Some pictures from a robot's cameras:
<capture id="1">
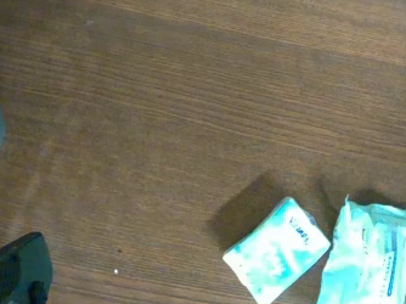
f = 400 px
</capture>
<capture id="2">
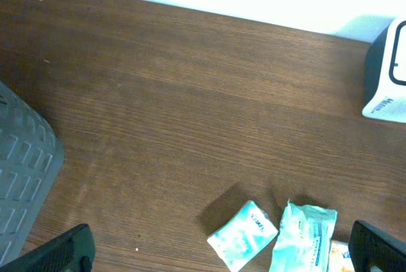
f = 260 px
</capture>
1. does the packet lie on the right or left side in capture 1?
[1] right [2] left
1
